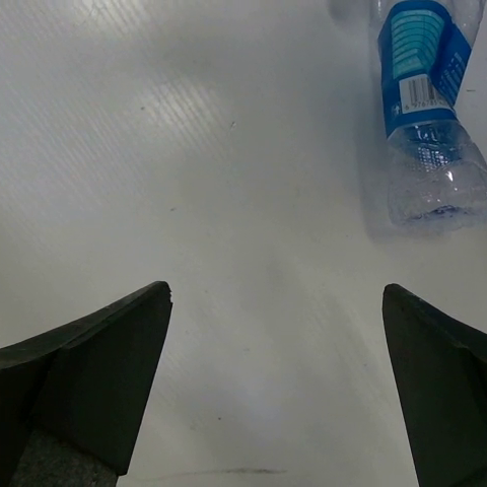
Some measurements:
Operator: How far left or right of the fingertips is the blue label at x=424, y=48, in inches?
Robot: right: 2.7 inches
